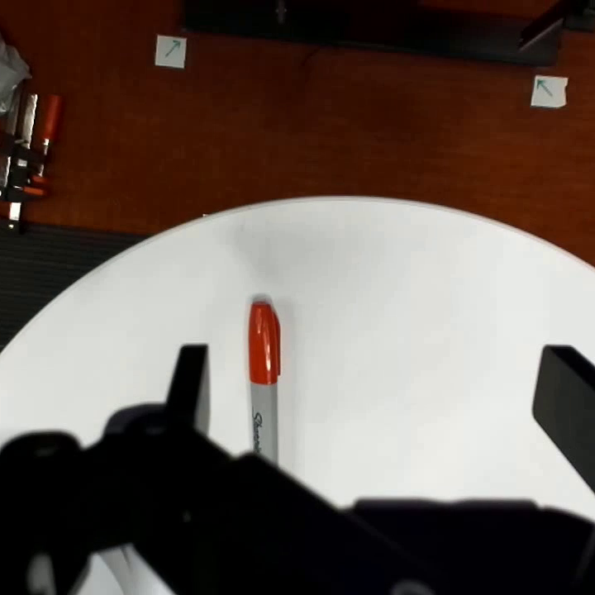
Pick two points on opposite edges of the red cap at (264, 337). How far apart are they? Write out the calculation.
Physical size: about 5.4 cm
Opposite edges: (264, 301), (264, 383)
Size in pixels = 383 - 301 = 82 px
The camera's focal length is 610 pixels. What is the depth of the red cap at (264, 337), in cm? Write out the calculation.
Distance = focal length * physical size / size in pixels = 610 * 5.4 / 82 = 40.2 cm
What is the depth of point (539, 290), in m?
0.388
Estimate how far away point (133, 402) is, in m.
0.411
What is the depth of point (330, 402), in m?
0.410
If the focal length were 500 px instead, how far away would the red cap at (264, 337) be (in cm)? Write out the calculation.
Distance = focal length * physical size / size in pixels = 500 * 5.4 / 82 = 32.9 cm
